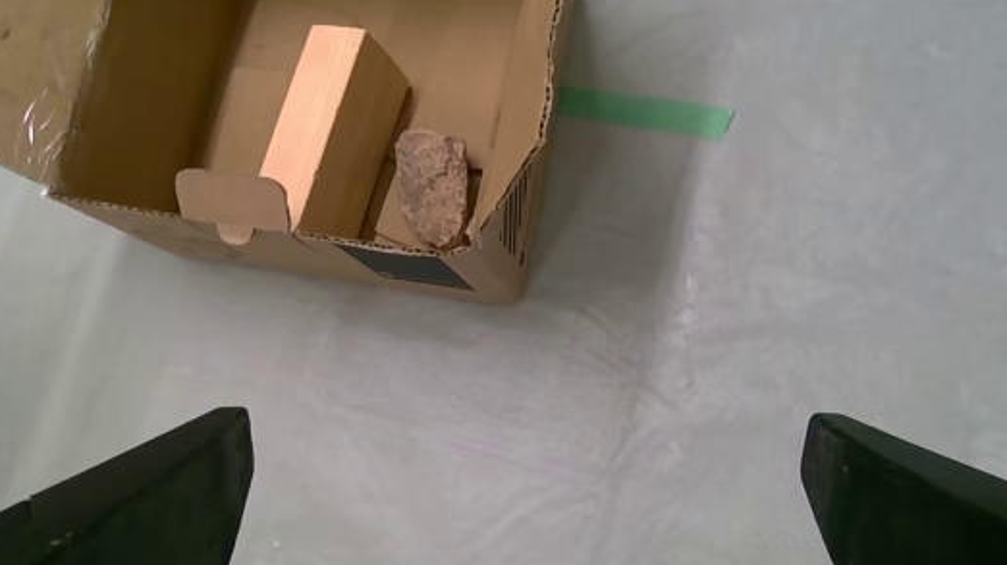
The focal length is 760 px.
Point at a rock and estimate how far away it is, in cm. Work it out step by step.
Position in the image: (433, 162)
Edge pixels: (400, 188), (467, 188)
Apparent size = 467 - 400 = 67 px
Physical size ≈ 3.8 cm
Distance = focal length × physical size / apparent size = 760 × 3.8 / 67 = 43.1 cm
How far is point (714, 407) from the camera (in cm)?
36.9
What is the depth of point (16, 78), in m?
0.372
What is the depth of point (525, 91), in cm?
26.9
